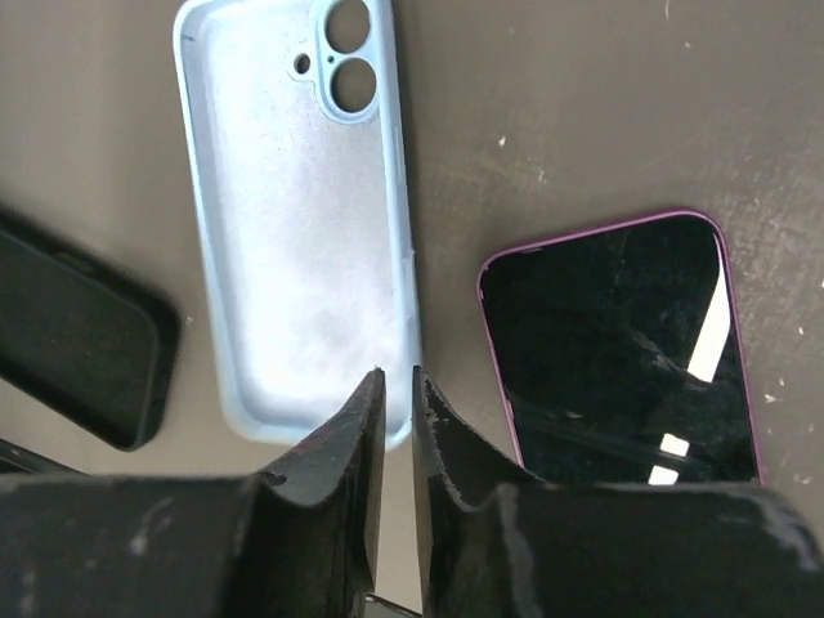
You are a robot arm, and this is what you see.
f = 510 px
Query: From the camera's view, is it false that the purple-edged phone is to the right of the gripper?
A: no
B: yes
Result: A: no
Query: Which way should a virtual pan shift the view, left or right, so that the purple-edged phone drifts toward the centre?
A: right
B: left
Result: A: right
